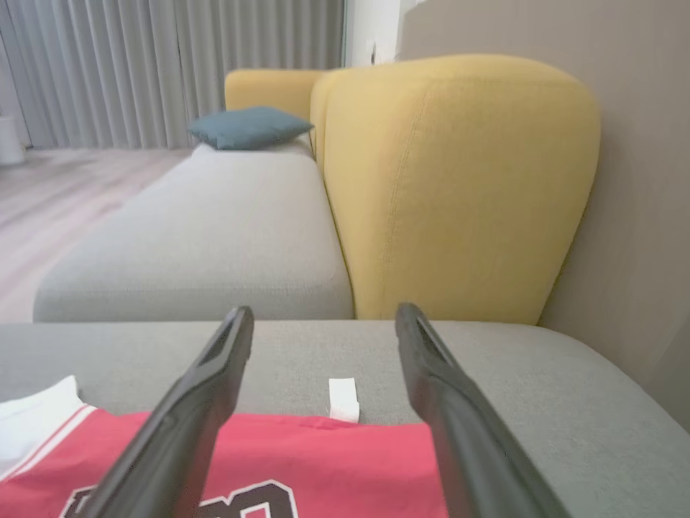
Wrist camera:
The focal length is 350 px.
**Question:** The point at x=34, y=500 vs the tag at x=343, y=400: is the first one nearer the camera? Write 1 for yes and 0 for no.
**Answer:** 1

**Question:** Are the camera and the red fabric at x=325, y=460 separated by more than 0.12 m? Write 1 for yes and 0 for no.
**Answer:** 1

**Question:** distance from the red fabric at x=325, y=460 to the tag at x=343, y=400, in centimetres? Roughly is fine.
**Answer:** 9 cm

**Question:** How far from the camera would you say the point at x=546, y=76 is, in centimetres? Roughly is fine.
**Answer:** 48 cm

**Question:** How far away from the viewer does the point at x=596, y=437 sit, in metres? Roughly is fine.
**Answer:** 0.32 m

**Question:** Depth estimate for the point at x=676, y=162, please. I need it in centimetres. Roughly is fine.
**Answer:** 43 cm

